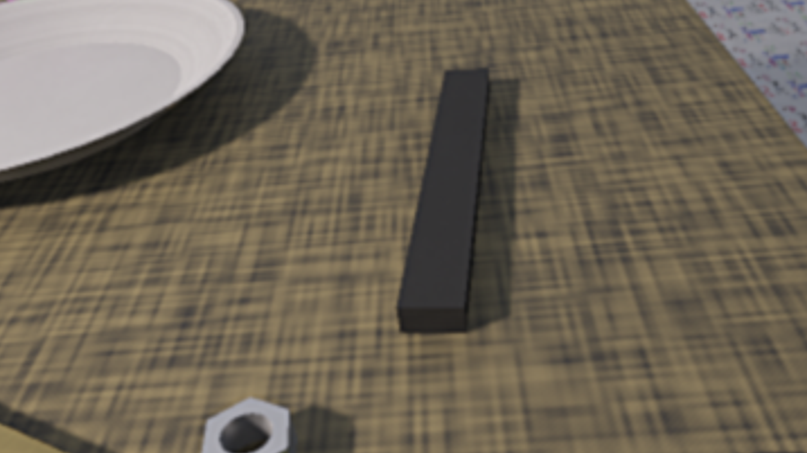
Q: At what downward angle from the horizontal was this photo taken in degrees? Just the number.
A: 35
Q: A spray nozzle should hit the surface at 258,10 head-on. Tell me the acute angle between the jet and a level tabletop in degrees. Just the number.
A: 90
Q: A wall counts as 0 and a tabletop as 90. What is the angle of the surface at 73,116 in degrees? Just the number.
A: 90
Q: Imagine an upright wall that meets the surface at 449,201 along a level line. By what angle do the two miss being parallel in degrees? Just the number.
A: 90
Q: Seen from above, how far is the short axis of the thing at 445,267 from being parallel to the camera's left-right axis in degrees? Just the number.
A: 12
